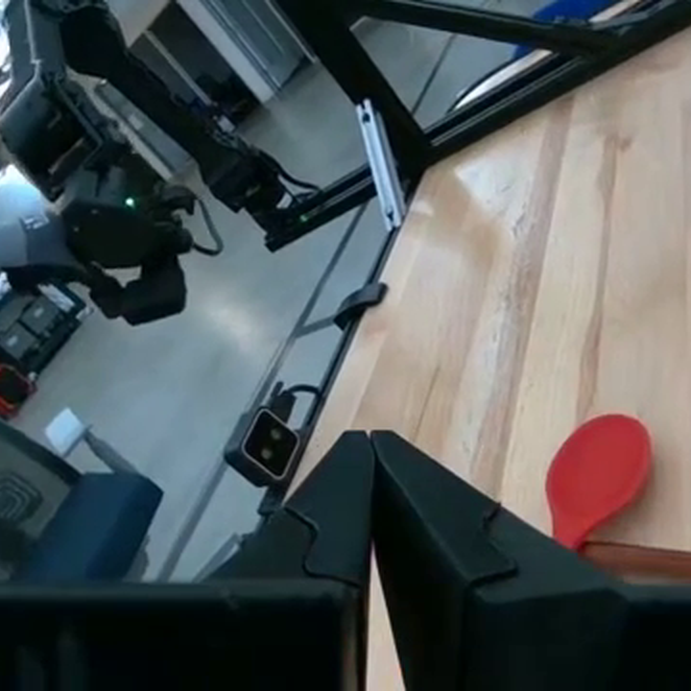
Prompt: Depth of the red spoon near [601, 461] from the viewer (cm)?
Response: 28.6 cm

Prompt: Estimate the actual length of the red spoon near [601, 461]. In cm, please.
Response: 5.9 cm

